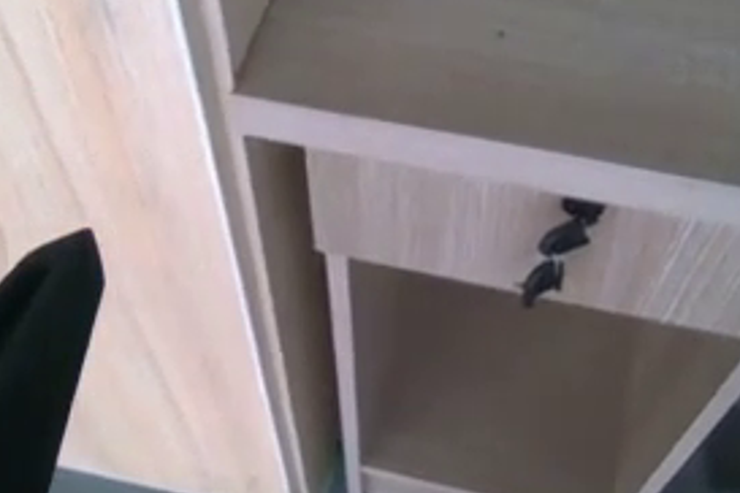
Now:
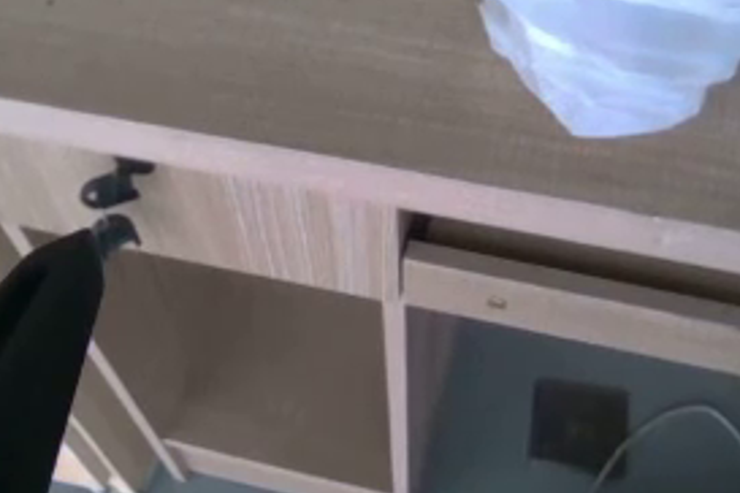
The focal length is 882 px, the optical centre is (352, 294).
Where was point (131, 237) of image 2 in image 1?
[555, 284]
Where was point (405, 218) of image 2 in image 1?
out of view
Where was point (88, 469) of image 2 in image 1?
out of view
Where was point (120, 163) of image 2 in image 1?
[568, 206]
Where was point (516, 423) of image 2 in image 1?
hidden
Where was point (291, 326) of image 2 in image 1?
[480, 347]
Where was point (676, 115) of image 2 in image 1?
out of view
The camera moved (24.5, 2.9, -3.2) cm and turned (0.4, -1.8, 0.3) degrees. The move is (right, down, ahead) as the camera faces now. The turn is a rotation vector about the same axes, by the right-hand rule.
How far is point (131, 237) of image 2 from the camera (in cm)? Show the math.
Same point in image 1: (555, 284)
Lens distortion: small
Without the rotation = (555, 284) rotated by (-0.4, 1.8, -0.3) degrees = (584, 289)
Parallax in x = 584 - 131 = 453 px
Pixels from centre = 584 - 352 = 232 px
Depth = (focal length · move right - pixels from centre · move ahead) / parallax = (882 · 24.5 - 232 · (-3.2)) / 453 = (21609 - (-742.4)) / 453 = 22351.4 / 453 = 49.3 cm
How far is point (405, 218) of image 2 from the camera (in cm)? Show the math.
Same point in image 1: out of view, so can't triangulate
Estimated depth ≈ 46.6 cm
